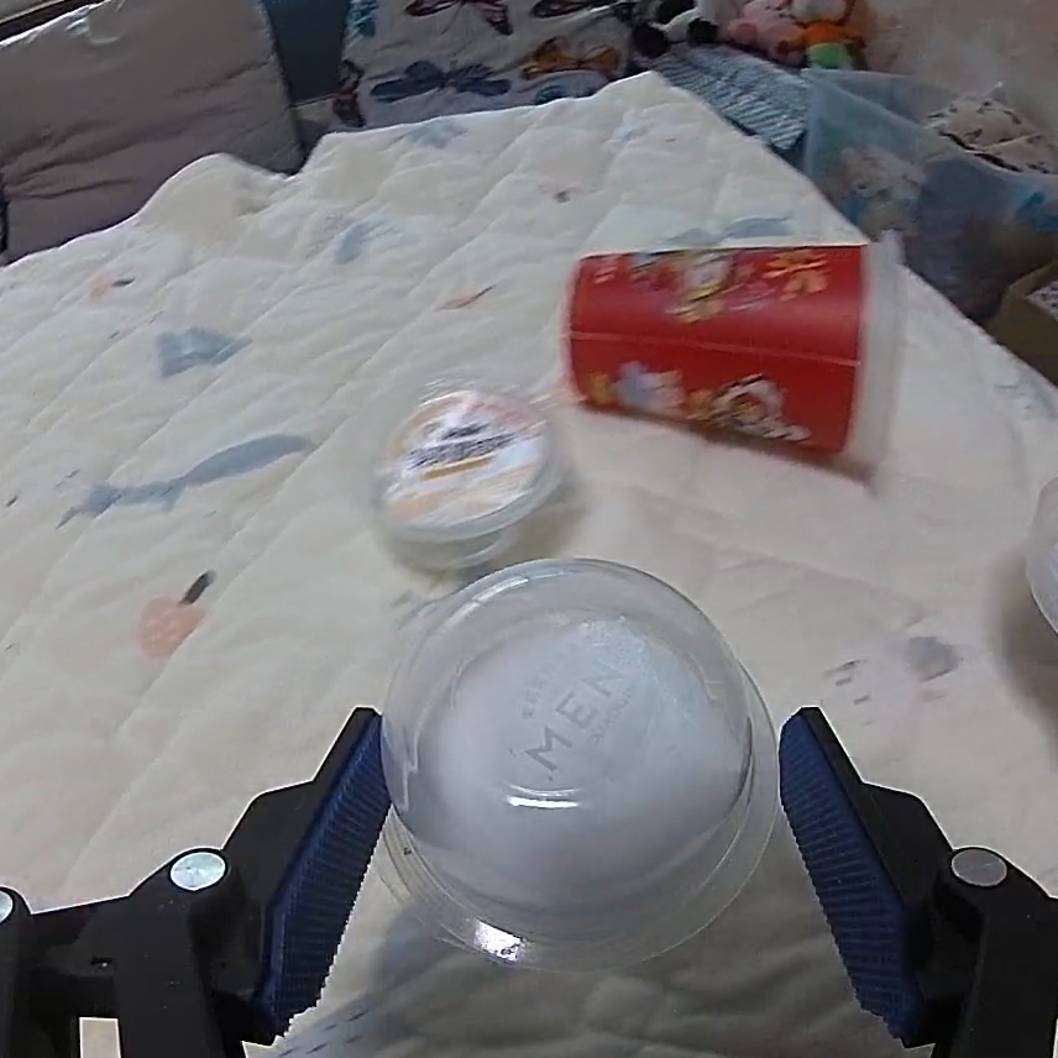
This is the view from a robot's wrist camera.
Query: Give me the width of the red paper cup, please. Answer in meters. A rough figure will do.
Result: Around 0.06 m across.
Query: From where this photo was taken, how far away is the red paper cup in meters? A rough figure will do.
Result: It's roughly 0.24 m from the lens.
